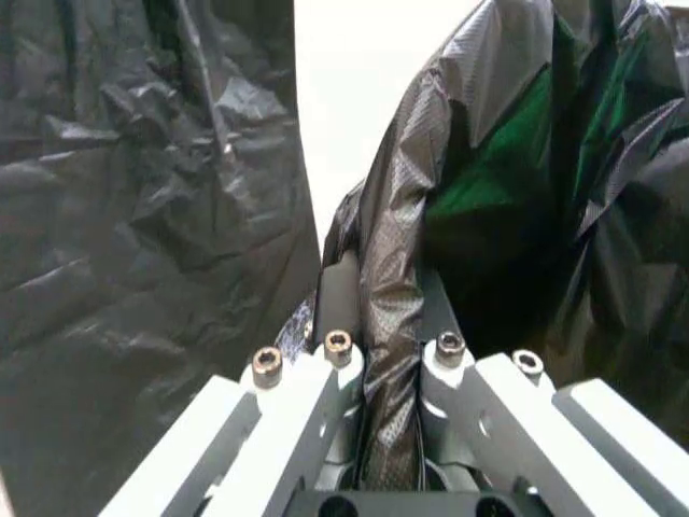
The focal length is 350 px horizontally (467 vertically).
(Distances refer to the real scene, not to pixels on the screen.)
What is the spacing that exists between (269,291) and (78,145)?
0.202 meters

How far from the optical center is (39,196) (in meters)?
0.225

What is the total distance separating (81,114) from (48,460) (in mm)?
177

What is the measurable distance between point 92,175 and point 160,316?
0.102m

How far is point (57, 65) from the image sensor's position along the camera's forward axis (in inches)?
9.06

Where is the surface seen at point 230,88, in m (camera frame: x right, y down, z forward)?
(-0.111, -0.129, 0.345)

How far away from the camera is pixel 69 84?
237 millimetres

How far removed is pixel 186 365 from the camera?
32.7cm

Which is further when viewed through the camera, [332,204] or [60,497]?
[332,204]

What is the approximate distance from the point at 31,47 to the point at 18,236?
0.090 metres

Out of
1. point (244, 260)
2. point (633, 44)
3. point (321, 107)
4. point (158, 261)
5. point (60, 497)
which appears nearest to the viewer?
point (633, 44)

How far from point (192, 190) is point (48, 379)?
152 millimetres

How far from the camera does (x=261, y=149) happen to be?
0.375m

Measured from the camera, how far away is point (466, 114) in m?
0.103

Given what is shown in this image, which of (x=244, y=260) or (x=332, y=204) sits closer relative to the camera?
(x=244, y=260)

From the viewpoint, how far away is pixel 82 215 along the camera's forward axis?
0.251 metres

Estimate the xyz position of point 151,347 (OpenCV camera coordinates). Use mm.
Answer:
(-165, 55, 298)

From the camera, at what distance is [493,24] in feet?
0.333

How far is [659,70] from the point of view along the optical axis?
0.427 ft

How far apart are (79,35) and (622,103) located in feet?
1.050

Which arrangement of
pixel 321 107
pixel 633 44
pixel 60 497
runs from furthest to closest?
pixel 321 107 > pixel 60 497 > pixel 633 44

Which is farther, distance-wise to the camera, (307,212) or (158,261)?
(307,212)

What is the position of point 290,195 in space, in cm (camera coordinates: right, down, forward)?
(-6.1, -5.8, 40.8)
